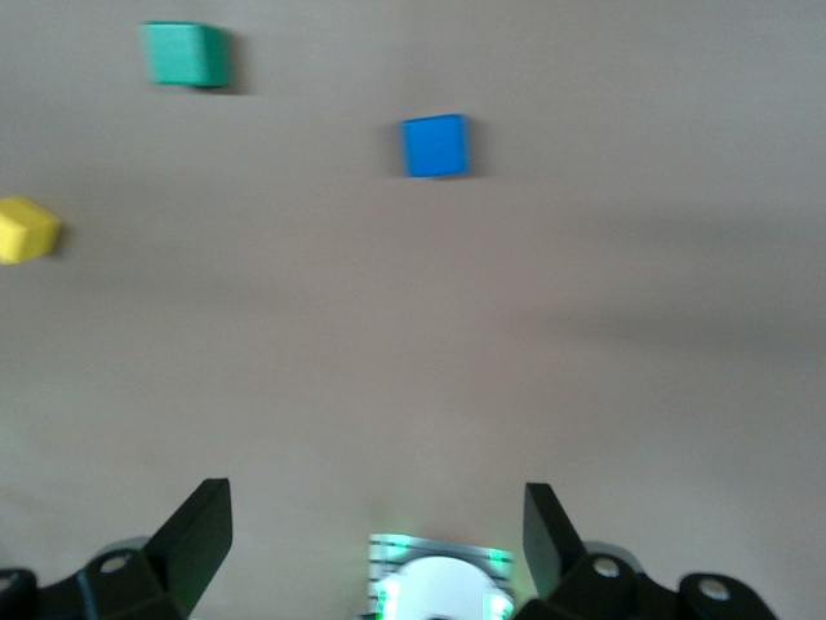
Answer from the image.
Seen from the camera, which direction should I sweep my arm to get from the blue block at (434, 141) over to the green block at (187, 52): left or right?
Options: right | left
left
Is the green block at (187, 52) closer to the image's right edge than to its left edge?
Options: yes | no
no
